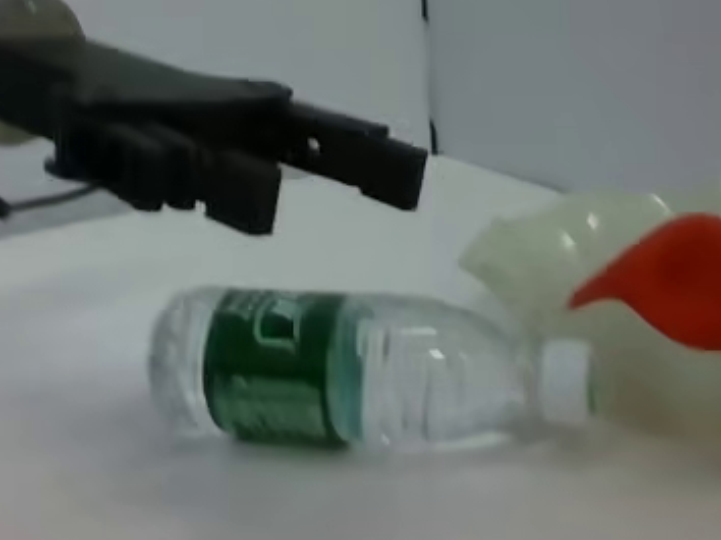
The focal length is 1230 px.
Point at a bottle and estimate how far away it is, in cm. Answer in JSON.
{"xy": [363, 373], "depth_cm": 47.1}
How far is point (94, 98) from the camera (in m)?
0.357
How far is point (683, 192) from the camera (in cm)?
63.5
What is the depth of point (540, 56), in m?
0.849
